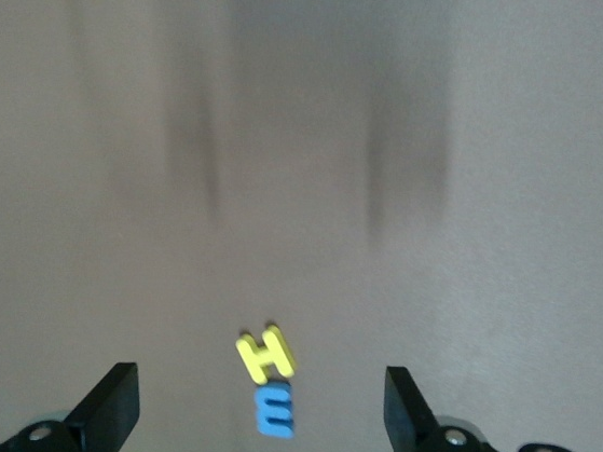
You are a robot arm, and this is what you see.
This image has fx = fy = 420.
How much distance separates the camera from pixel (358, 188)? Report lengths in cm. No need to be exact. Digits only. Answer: 24
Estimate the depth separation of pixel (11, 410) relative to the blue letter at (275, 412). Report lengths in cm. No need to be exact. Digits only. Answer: 8
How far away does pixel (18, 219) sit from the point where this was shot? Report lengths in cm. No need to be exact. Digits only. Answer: 30
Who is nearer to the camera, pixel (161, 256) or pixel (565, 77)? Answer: pixel (565, 77)
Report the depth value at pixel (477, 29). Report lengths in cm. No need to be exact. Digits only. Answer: 20
